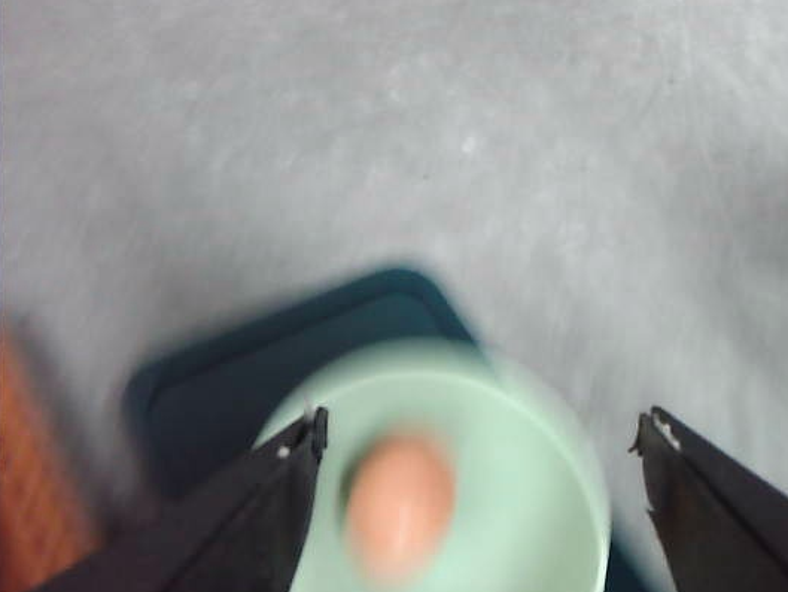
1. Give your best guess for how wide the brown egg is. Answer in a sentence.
I'd say 0.044 m.
